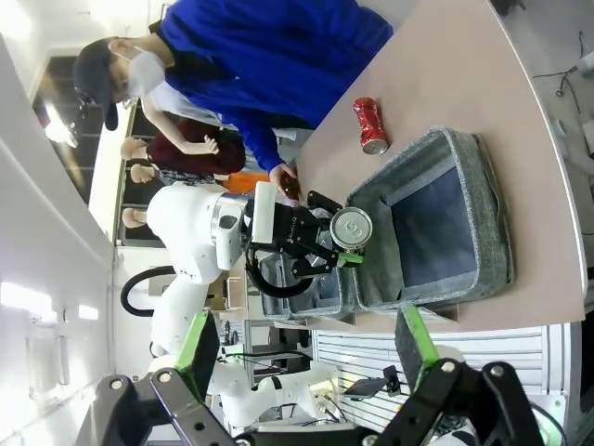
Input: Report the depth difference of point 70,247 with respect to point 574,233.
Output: About 114.5 inches.
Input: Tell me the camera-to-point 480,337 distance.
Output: About 22.3 inches from the camera.
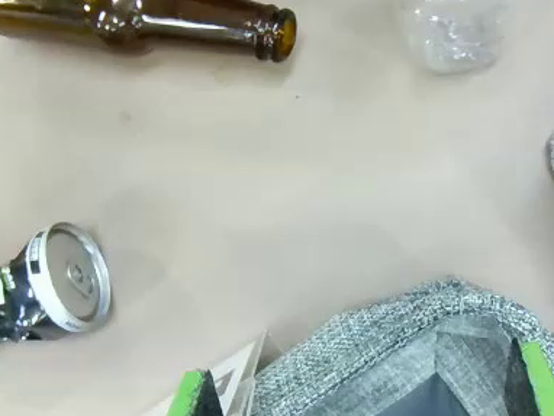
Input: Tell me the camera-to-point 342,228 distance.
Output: About 9.6 inches from the camera.
